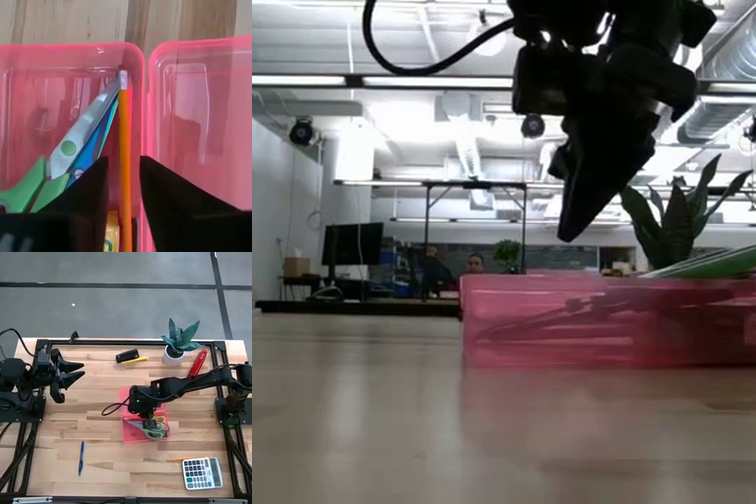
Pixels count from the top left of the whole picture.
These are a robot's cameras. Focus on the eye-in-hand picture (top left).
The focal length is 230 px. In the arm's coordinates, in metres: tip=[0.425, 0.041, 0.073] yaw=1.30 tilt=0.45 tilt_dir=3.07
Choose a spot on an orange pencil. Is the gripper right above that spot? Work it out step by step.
Orange pencil: at (125, 150)
Where the gripper would land: (127, 158)
Gap right in the picture ≈ -0.002 m
Gap up in the picture ≈ 0.006 m
Picture right, in the arm's axes = (cos(yaw), sin(yaw)) = (cos(1.30), sin(1.30)) = (0.267, 0.964)
Picture up, in the arm's axes = (-sin(yaw), cos(yaw)) = (-0.964, 0.267)
Move = gap right × picture right + gap up × picture up = -0.002 × (0.267, 0.964) + 0.006 × (-0.964, 0.267) = (-0.006, 0.000) m
Target = tip + move = (0.425, 0.041) + (-0.006, 0.000) = (0.419, 0.041) m
Length of the move = √((-0.006)² + 0.000²) = 0.006 m
Lined up (within 0.02 m)? 0.006 < 0.02, so yes
